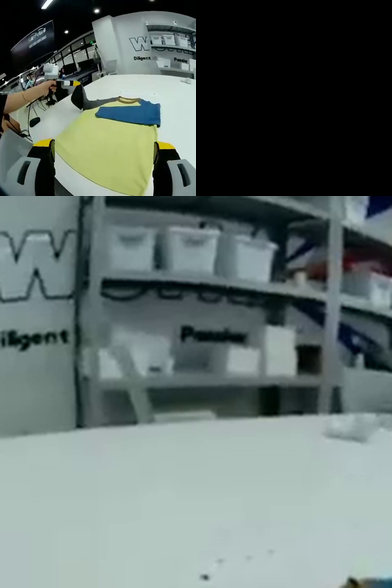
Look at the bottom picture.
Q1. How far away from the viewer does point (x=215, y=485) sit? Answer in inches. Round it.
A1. approximately 24 in

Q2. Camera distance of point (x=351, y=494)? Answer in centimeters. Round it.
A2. approximately 60 cm

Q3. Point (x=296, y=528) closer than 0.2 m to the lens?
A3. no

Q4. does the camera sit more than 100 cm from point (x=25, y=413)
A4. yes

